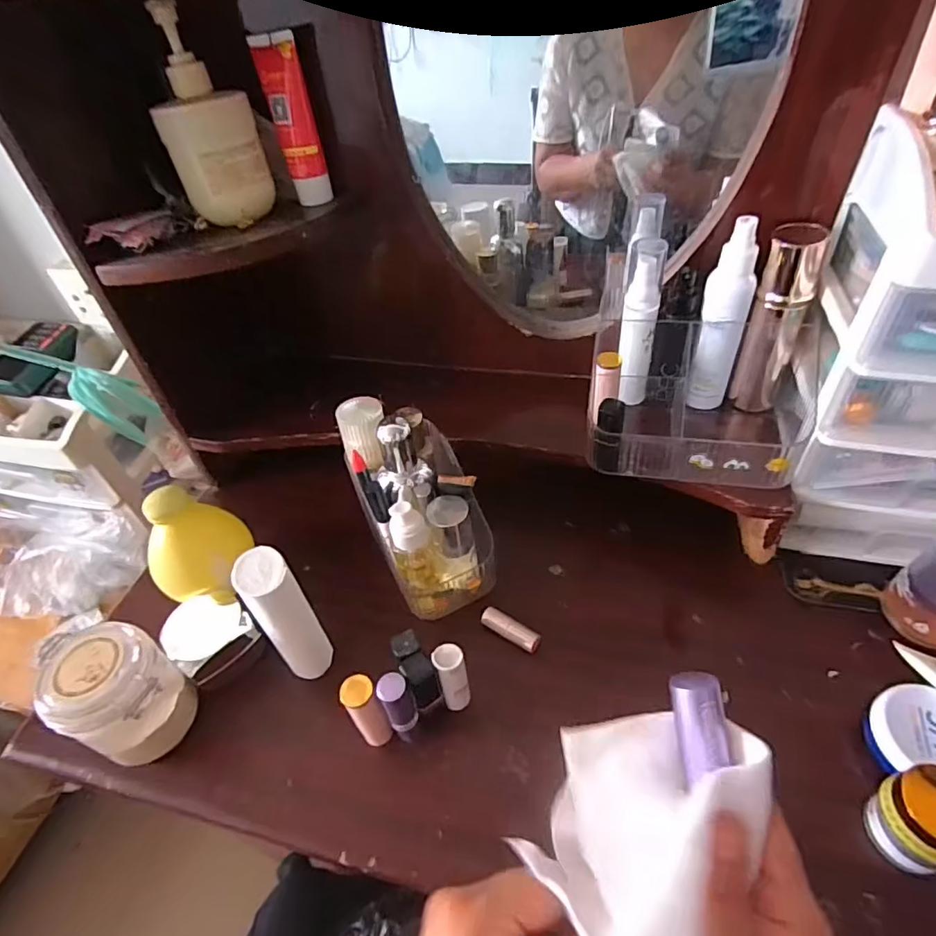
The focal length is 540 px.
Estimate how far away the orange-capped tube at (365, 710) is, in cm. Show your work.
Opposite edges: (349, 676), (379, 747)
Real span ≈ 5.8 cm
Apparent span = √((379 − 349)² + (747 − 676)²) = 77 px
Distance = focal length × real span / apparent span = 540 × 5.8 / 77 = 40.7 cm
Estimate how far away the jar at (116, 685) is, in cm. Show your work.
Opposite edges: (46, 657), (190, 729)
Real span ≈ 12.3 cm
Apparent span = √((190 − 46)² + (729 − 657)²) = 161 px
Distance = focal length × real span / apparent span = 540 × 12.3 / 161 = 41.3 cm
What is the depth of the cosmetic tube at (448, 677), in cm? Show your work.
Opposite edges: (443, 643), (464, 709)
Real span ≈ 5.3 cm
Apparent span = √((464 − 443)² + (709 − 643)²) = 69 px
Distance = focal length × real span / apparent span = 540 × 5.3 / 69 = 41.5 cm
